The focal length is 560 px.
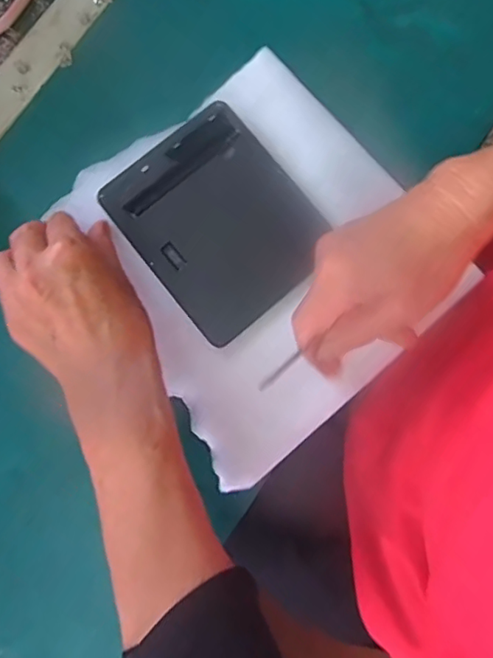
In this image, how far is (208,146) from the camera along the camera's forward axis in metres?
0.372

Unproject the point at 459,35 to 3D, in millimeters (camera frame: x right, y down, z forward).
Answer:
(160, -220, 380)

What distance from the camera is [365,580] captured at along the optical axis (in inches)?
17.46

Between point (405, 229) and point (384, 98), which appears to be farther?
point (384, 98)

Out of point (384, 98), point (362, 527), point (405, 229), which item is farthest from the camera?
point (362, 527)

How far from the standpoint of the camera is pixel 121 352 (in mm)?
317

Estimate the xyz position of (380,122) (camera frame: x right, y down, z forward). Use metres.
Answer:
(0.097, -0.150, 0.379)

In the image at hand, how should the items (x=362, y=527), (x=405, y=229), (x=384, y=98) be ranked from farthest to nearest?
(x=362, y=527)
(x=384, y=98)
(x=405, y=229)

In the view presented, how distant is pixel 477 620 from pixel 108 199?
12.00 inches

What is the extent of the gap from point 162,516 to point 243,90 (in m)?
0.277

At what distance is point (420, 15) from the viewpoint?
38.3 cm

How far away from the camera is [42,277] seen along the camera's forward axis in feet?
1.025

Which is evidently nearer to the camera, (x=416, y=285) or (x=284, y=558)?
(x=416, y=285)

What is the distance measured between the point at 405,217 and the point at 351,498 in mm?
241

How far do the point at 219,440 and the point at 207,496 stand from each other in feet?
0.156

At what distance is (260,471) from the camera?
0.377 meters

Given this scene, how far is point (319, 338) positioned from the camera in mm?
312

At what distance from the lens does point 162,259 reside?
1.225ft

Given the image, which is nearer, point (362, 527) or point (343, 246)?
point (343, 246)

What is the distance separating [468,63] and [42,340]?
348mm

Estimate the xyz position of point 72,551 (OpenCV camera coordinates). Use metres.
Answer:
(-0.116, 0.141, 0.411)

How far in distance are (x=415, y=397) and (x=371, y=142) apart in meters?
0.178

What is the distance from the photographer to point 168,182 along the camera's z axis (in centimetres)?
37.2
